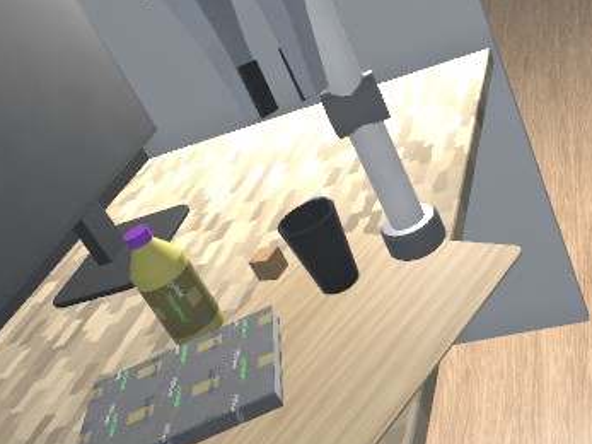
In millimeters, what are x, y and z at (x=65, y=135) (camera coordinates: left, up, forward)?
(339, 127, 1180)

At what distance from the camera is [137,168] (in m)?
1.58

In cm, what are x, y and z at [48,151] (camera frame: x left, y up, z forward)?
(35.1, 10.1, 114.0)

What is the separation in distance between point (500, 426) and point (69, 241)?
859 millimetres

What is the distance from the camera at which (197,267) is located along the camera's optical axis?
108.2 cm

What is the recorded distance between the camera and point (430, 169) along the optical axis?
100.7cm

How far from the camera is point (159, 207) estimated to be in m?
1.35

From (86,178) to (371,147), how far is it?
567 millimetres

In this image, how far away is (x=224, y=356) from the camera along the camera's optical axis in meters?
0.81

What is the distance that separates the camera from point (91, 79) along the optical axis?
49.93 inches

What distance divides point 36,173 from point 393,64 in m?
0.62

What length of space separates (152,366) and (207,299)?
97 mm

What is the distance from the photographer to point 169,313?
883mm

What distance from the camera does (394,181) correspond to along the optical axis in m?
0.80

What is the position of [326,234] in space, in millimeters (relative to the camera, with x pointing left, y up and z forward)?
(-33, -14, 812)

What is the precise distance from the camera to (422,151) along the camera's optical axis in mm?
1068
